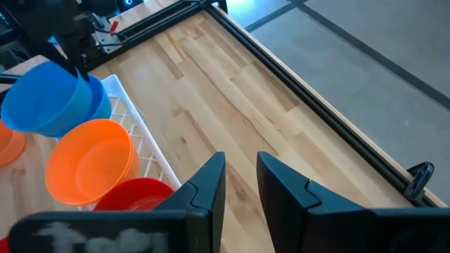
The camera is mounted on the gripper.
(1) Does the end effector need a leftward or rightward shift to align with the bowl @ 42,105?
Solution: left
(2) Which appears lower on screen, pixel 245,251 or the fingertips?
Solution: pixel 245,251
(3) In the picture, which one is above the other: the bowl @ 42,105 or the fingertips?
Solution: the bowl @ 42,105
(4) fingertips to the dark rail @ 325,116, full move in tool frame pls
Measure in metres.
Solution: right by 0.206 m, then down by 0.098 m, then forward by 0.369 m
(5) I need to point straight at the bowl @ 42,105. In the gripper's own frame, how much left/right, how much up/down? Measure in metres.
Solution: left by 0.304 m, then down by 0.044 m
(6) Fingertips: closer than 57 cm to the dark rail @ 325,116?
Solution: yes
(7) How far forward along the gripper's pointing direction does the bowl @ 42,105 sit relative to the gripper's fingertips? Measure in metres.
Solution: 0.258 m
